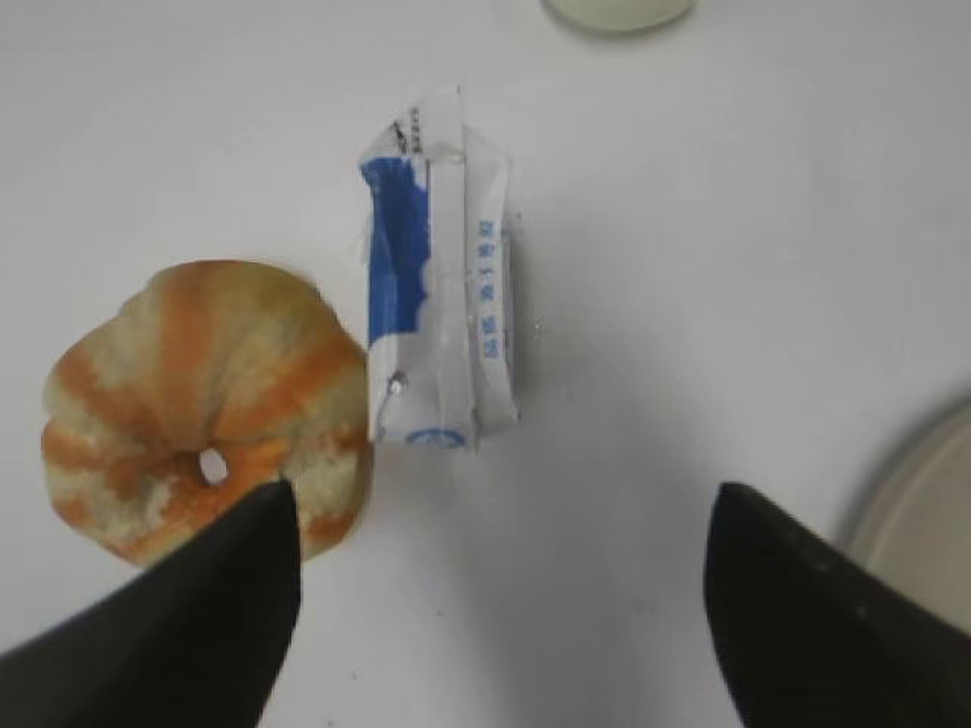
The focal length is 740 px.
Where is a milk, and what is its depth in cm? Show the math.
Location: (437, 290)
Edges: (433, 97), (444, 447)
Apparent span = √((444 - 433)² + (447 - 97)²) = 350 px
Actual span ≈ 7.6 cm
Distance = focal length × actual span / apparent span = 740 × 7.6 / 350 = 16.1 cm
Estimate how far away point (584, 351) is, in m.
0.261
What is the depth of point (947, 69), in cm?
27.4
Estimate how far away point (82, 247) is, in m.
0.251
